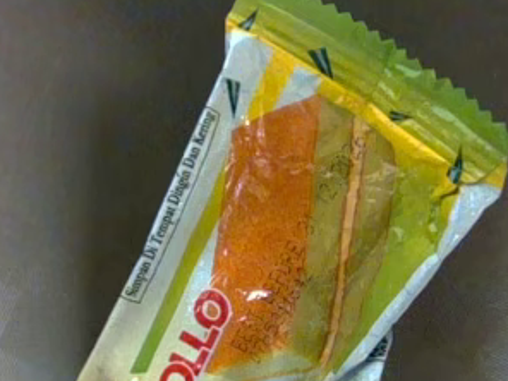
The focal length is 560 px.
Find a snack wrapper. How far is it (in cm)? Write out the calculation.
Position in the image: (340, 174)
Opposite edges: (148, 240), (385, 354)
Apparent span = √((385 - 148)² + (354 - 240)²) = 263 px
Physical span ≈ 4.3 cm
Distance = focal length · physical span / apparent span = 560 · 4.3 / 263 = 9.2 cm
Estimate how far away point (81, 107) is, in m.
0.11
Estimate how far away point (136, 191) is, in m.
0.11
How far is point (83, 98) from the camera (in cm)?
10.9
